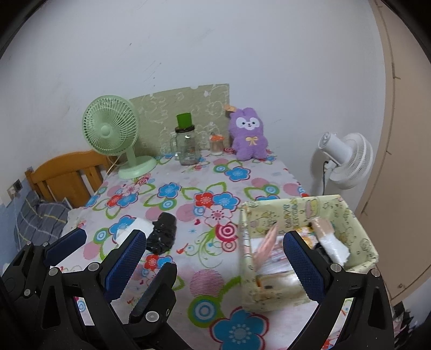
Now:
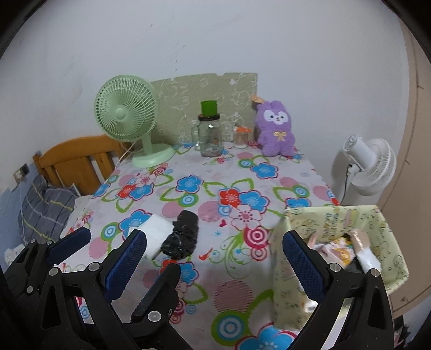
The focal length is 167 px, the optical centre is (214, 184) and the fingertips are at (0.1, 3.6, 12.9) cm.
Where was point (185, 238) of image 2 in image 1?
[164, 235]
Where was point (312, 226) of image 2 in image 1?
[272, 217]
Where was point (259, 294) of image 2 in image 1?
[229, 280]
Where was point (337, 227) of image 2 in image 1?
[299, 218]
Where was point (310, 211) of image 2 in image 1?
[266, 204]
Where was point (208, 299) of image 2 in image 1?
[185, 286]
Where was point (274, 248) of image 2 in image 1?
[239, 239]
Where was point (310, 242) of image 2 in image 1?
[270, 232]
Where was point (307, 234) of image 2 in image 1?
[269, 225]
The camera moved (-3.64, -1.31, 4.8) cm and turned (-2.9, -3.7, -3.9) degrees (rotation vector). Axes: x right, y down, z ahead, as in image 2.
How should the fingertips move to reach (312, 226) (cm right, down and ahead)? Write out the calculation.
In image 1: (272, 217)
Lens distortion: too large to triangulate
Depth ≈ 21.0 cm
Right of the camera ≈ 14.6 cm
Down from the camera ≈ 6.1 cm
Offset = (right, down, depth) − fingertips = (14.6, 6.1, 21.0) − (0.1, 3.6, 12.9) = (14.5, 2.5, 8.1) cm
Would closing now pinch that exact spot? no
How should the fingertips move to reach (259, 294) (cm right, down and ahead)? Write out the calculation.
In image 1: (229, 280)
Lens distortion: too large to triangulate
Depth ≈ 20.2 cm
Right of the camera ≈ 6.8 cm
Down from the camera ≈ 16.4 cm
Offset = (right, down, depth) − fingertips = (6.8, 16.4, 20.2) − (0.1, 3.6, 12.9) = (6.7, 12.8, 7.3) cm
Would closing now pinch that exact spot? no
